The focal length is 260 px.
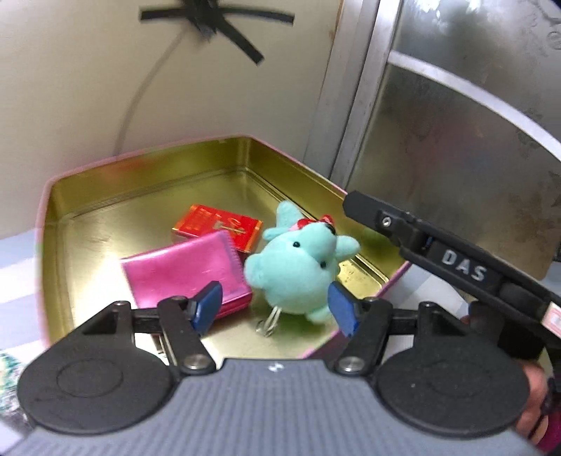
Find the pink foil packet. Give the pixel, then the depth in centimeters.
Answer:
[182,270], 19.3 centimeters

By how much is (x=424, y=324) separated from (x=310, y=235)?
5.34 inches

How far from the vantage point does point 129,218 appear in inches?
11.29

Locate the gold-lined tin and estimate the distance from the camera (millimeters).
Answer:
(105, 196), 290 millimeters

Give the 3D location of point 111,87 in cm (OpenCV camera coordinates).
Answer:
(-19.4, -16.6, 23.3)

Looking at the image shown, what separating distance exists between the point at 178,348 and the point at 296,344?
0.159 m

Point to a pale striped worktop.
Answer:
(13,266)

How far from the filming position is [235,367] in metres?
0.060

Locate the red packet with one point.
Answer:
(217, 224)

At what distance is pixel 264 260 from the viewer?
205mm

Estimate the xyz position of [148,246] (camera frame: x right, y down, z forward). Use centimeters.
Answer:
(-13.6, 2.1, 26.0)

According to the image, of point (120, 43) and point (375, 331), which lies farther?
point (120, 43)

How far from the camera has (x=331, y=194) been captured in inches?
11.50

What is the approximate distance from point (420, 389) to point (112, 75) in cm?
36.0

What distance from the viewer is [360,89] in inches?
16.55

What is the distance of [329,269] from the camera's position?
0.211 m

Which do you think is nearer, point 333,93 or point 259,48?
point 259,48

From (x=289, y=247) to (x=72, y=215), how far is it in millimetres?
282

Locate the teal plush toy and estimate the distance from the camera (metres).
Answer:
(298, 266), 0.198 metres

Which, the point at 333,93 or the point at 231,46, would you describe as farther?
the point at 333,93

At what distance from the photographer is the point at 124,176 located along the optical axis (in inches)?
11.64

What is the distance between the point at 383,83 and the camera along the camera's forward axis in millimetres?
390
